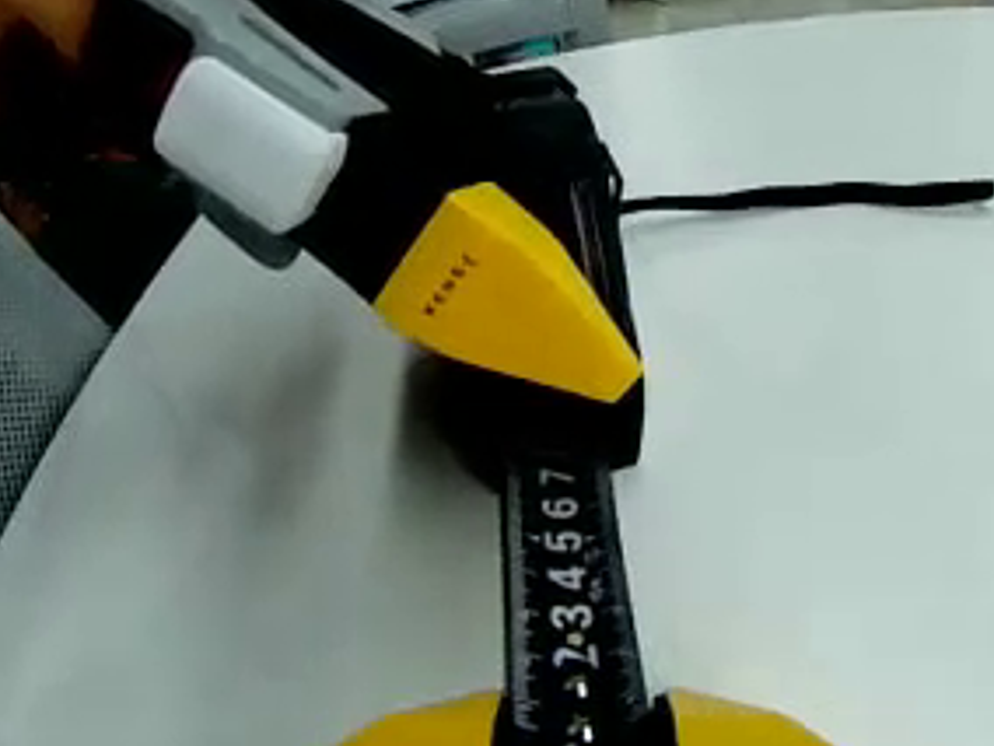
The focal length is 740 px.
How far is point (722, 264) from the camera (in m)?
0.247
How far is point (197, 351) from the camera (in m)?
0.262
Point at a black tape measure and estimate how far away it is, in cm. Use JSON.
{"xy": [575, 698], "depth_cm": 11.3}
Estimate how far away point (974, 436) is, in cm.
16.7
